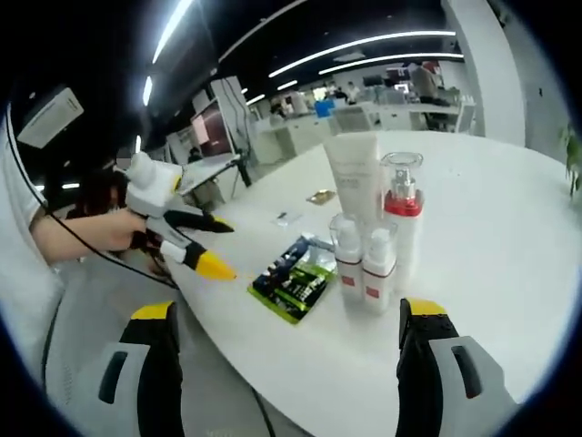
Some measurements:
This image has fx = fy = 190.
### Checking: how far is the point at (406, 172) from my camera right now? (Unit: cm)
Roughly 13.8 cm.

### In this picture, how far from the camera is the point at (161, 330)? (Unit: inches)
About 2.6 in.

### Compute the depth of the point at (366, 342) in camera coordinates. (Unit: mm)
172 mm.

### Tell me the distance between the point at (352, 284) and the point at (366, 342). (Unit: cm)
Around 7.3 cm, point to point.

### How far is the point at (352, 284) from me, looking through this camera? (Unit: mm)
Maybe 196 mm.

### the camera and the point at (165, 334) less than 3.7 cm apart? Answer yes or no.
no

